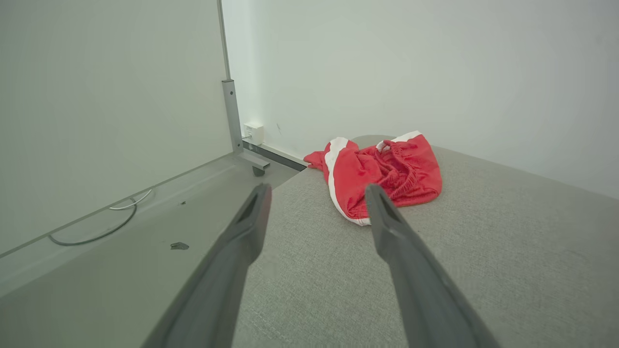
Checking: how far is pixel (478, 256) from the garment @ (381, 174)? I need it in metres. A rough figure will do.
Answer:
about 0.14 m
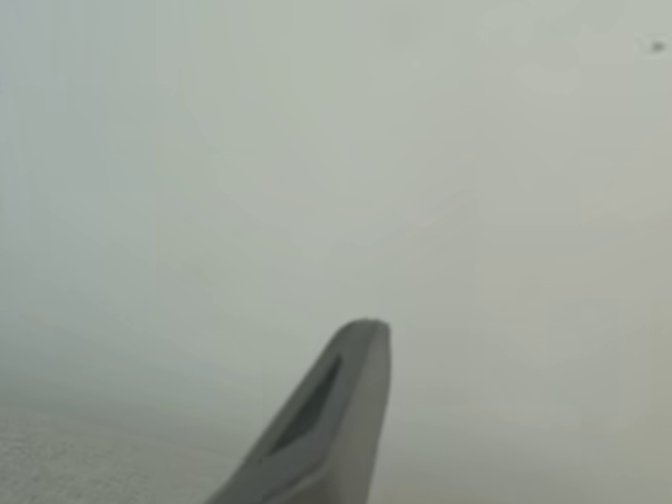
Checking: how far is pixel (447, 259) from pixel (579, 342)? I need it in metres. A rough figure will do.
Answer:
about 0.10 m
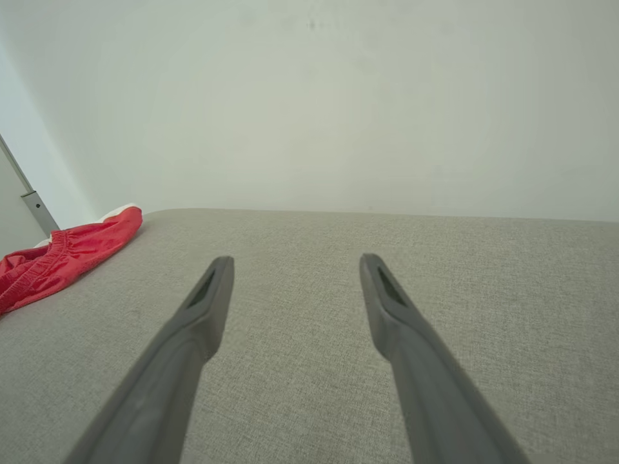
Checking: how far is the garment @ (44, 270) from the pale wall @ (345, 97)? I need it in metres. A rough figure will do.
Answer:
about 0.49 m
